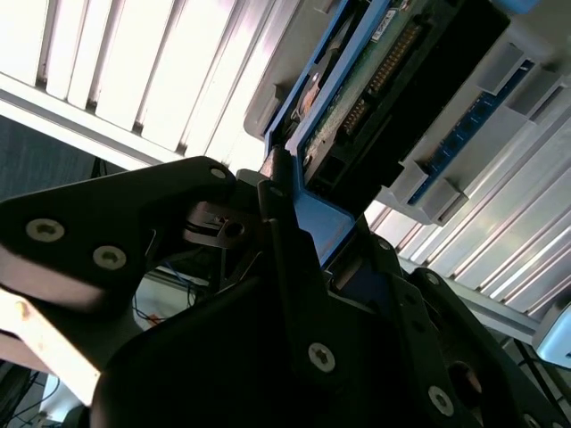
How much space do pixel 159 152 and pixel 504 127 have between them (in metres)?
0.298

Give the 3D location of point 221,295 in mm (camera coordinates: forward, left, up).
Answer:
(77, 14, -18)

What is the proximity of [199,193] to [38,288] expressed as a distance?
0.150ft

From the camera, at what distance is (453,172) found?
31.6cm

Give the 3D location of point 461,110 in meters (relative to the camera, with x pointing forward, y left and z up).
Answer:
(0.286, -0.145, 0.083)

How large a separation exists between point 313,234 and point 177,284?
125.8 cm

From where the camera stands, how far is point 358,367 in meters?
0.073

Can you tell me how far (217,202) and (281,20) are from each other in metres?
0.208

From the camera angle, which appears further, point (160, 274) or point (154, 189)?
point (160, 274)

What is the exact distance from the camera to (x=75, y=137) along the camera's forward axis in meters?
0.304

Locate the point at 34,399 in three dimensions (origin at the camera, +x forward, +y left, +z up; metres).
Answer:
(1.669, 1.194, -0.898)

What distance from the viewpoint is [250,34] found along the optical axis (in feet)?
0.867

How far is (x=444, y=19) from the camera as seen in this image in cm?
10.2

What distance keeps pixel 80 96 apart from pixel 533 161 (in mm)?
399

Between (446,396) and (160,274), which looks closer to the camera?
(446,396)

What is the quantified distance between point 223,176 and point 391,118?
58 millimetres

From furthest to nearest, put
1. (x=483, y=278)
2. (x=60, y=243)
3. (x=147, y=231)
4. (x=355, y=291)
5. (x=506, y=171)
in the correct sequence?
(x=483, y=278)
(x=506, y=171)
(x=355, y=291)
(x=147, y=231)
(x=60, y=243)

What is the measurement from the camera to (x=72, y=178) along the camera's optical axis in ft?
4.014

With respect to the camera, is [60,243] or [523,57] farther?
[523,57]

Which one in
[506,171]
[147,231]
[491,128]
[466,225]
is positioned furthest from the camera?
[466,225]

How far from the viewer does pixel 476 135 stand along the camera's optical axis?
298 mm

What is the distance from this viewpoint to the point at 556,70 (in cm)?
26.7

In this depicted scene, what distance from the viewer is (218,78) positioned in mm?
280
